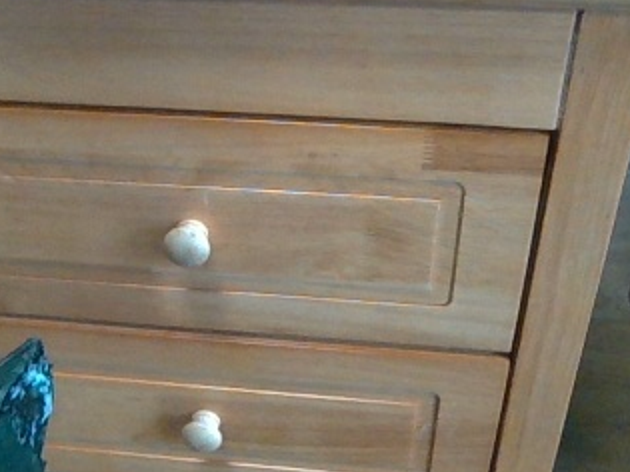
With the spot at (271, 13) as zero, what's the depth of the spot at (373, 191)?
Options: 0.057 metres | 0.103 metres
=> 0.057 metres
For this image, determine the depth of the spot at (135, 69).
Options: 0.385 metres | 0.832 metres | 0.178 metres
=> 0.385 metres
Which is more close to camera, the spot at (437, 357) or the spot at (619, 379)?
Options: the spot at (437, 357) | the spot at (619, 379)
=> the spot at (437, 357)
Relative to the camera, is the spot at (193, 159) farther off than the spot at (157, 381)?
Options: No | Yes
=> No
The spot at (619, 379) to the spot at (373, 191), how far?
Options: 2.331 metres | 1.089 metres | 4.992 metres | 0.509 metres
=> 0.509 metres
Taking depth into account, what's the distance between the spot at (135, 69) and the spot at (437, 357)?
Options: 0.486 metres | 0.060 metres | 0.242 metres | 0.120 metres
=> 0.242 metres
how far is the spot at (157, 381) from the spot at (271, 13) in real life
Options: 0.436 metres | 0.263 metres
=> 0.263 metres
